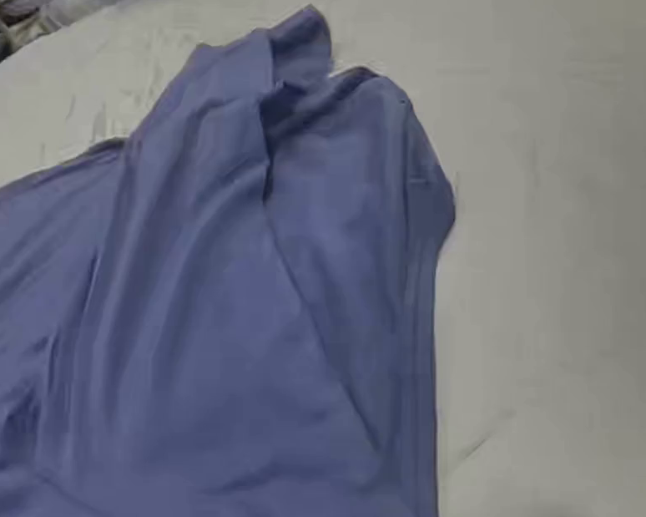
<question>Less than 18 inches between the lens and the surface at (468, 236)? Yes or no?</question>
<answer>Yes.</answer>
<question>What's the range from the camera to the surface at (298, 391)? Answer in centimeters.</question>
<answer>18.6 centimeters.</answer>
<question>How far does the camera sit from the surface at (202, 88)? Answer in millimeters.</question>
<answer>387 millimeters.</answer>
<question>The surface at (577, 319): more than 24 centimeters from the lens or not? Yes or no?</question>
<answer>No.</answer>
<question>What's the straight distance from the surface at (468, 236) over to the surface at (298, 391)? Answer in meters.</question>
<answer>0.110 meters.</answer>
